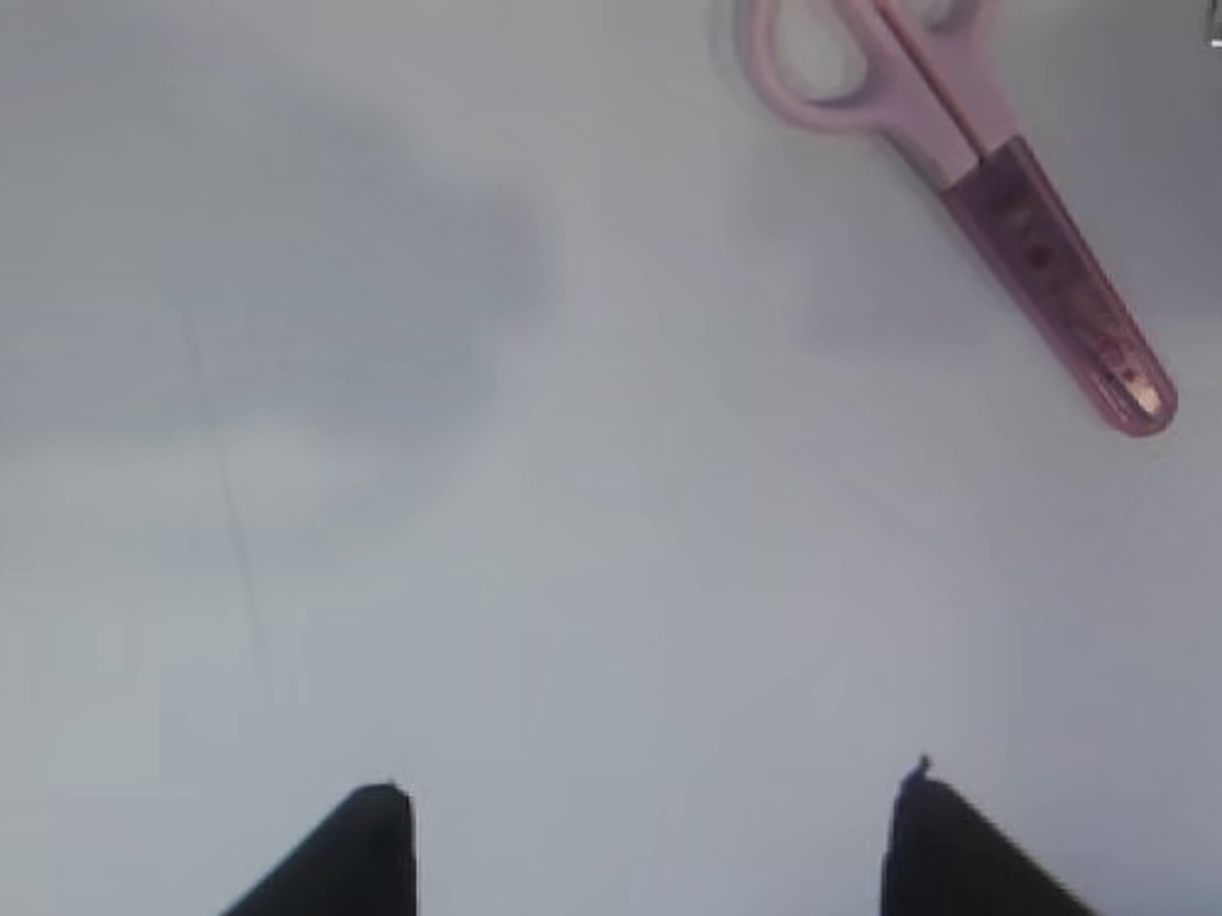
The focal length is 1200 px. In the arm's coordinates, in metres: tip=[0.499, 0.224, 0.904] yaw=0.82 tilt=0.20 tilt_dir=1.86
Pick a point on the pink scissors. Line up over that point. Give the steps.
Pink scissors: at (931, 96)
Spot straight below the gripper: (577, 575)
Offset right in the image ≈ 0.068 m
Offset up in the image ≈ 0.095 m
Image right, in the arm's axes = (cos(yaw), sin(yaw)) = (cos(0.82), sin(0.82)) = (0.682, 0.731)
Image up, in the arm's axes = (-sin(yaw), cos(yaw)) = (-0.731, 0.682)
Move = offset right × image right + offset up × image up = 0.068 × (0.682, 0.731) + 0.095 × (-0.731, 0.682) = (-0.023, 0.114) m
New position = tip + move = (0.499, 0.224) + (-0.023, 0.114) = (0.476, 0.338) m
Length of the move = √((-0.023)² + 0.114²) = 0.116 m
Lined up already (within 0.02 m)? 0.116 ≥ 0.02, so no
